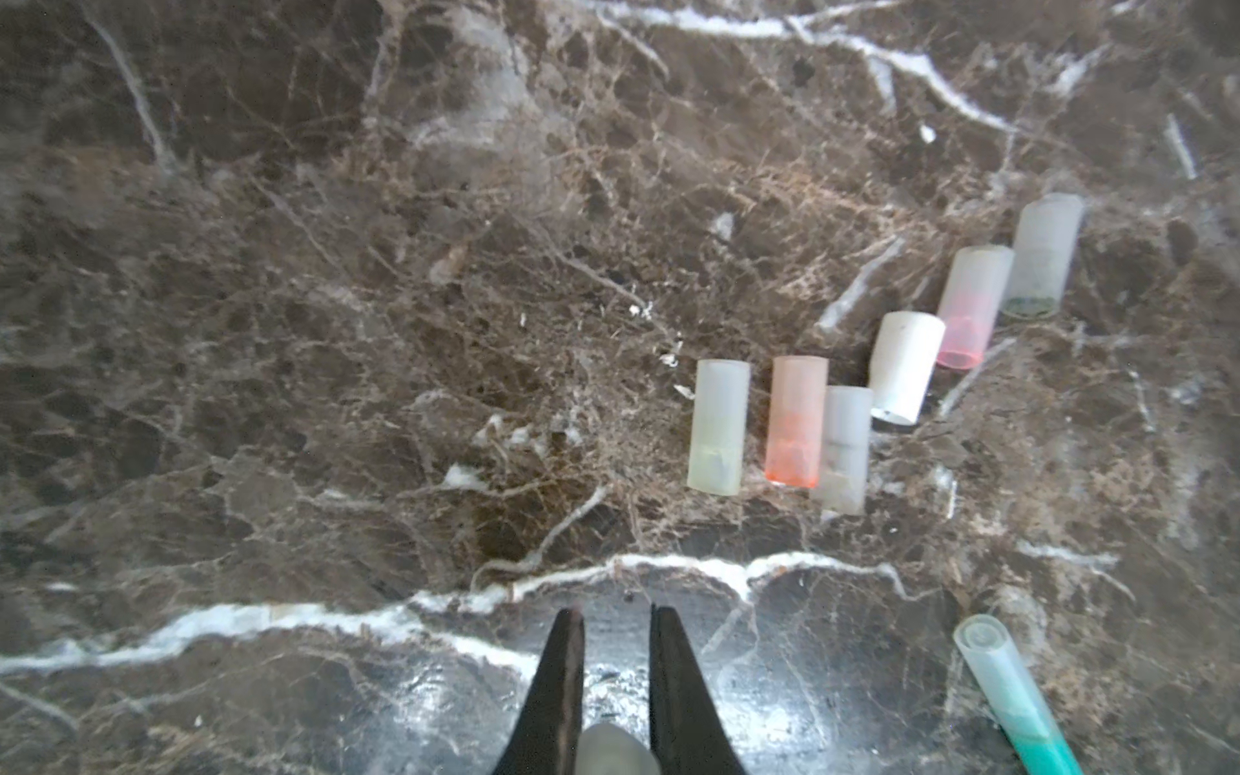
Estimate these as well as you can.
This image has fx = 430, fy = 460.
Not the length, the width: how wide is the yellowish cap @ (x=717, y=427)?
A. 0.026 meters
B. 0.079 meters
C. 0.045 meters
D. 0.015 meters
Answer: D.
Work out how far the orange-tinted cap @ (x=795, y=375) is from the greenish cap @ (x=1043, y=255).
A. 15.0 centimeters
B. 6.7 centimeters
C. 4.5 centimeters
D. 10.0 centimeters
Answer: D.
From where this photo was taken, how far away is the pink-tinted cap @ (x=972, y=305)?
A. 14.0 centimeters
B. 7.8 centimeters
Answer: A.
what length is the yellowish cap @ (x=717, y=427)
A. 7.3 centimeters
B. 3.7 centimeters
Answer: B.
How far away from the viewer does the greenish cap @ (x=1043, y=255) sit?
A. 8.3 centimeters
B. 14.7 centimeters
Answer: B.
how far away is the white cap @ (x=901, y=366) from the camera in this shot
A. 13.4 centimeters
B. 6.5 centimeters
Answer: A.
